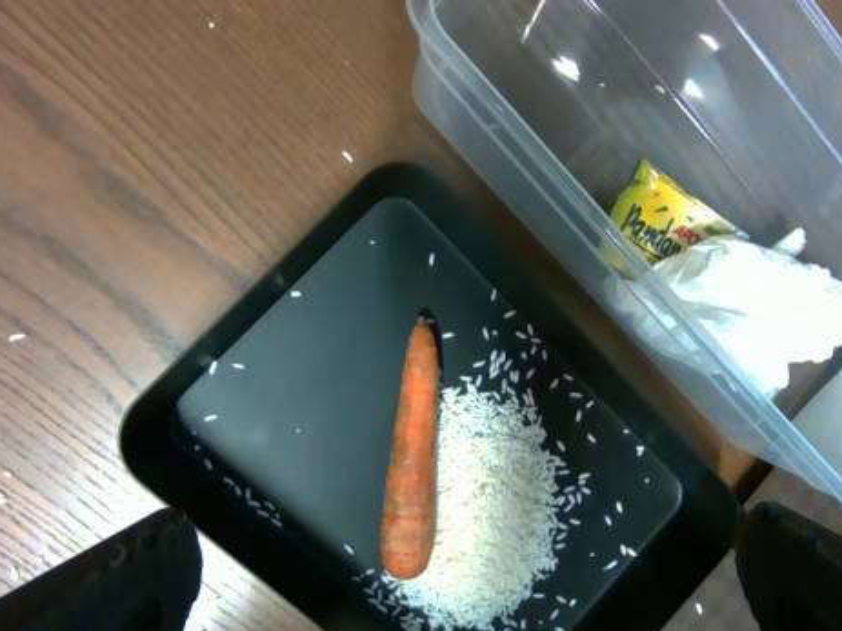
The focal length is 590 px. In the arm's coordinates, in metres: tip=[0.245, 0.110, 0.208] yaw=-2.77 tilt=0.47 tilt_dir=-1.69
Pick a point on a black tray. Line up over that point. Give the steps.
Black tray: at (262, 435)
Going straight down, the gripper lands at: (363, 372)
Gap right in the picture ≈ -0.050 m
Gap up in the picture ≈ -0.032 m
Picture right, in the arm's axes = (cos(yaw), sin(yaw)) = (cos(-2.77), sin(-2.77)) = (-0.932, -0.363)
Picture up, in the arm's axes = (-sin(yaw), cos(yaw)) = (0.363, -0.932)
Move = gap right * picture right + gap up * picture up = -0.050 * (-0.932, -0.363) + (-0.032) * (0.363, -0.932) = (0.035, 0.048) m
New position = tip + move = (0.245, 0.110) + (0.035, 0.048) = (0.280, 0.158) m
Distance to move = sqrt(0.035^2 + 0.048^2) = 0.059 m
Lined up before moving (within 0.02 m)? 0.059 >= 0.02, so no
